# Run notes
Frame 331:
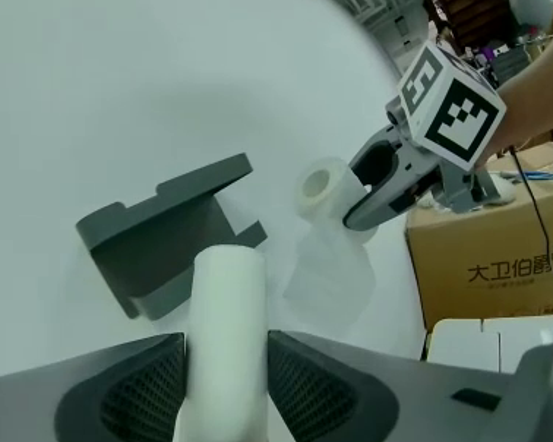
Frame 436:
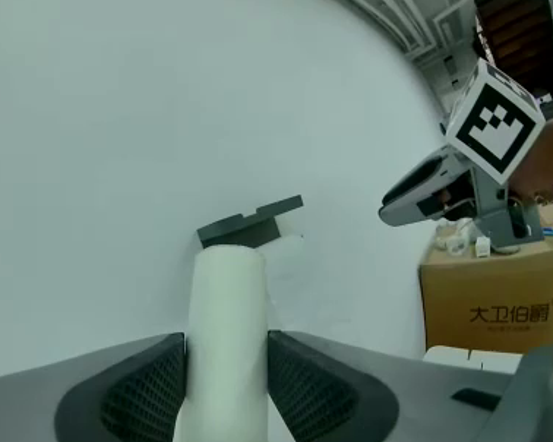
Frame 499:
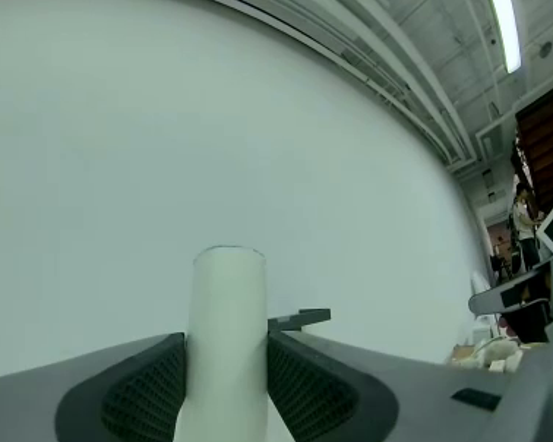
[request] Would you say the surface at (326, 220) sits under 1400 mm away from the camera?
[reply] Yes.
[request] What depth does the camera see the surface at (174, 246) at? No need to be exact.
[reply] 375 mm.
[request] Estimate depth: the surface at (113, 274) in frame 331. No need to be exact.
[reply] 183 mm.
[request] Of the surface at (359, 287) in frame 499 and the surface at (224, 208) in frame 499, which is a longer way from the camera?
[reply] The surface at (359, 287) in frame 499.
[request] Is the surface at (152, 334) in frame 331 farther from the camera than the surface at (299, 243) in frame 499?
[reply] No.
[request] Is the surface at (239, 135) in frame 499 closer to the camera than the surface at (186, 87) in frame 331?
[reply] No.
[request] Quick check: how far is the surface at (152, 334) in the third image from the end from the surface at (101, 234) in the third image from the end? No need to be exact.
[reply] 144 mm.
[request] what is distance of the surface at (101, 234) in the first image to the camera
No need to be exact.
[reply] 120 mm.
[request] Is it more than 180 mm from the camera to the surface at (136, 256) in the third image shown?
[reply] Yes.
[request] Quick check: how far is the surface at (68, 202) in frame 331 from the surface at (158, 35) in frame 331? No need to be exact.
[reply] 335 mm.
